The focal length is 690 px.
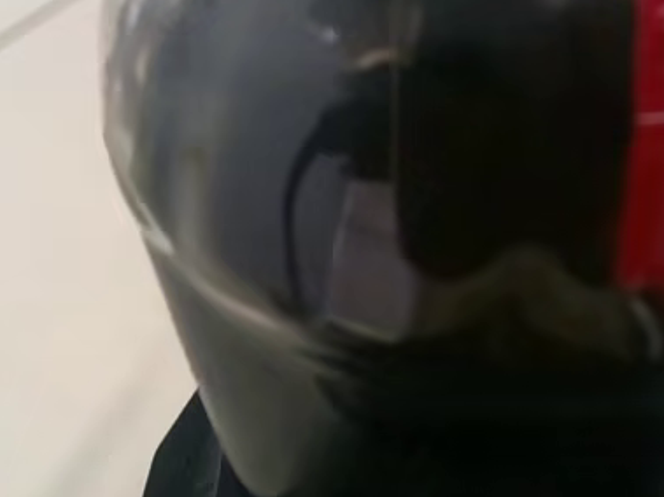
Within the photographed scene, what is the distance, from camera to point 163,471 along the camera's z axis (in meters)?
0.093

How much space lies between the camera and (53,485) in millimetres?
157

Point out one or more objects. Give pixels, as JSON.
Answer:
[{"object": "drink", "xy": [473, 161]}]

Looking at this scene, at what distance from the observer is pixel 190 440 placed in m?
0.084

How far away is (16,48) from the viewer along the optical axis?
0.275 m

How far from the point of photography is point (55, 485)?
157 mm
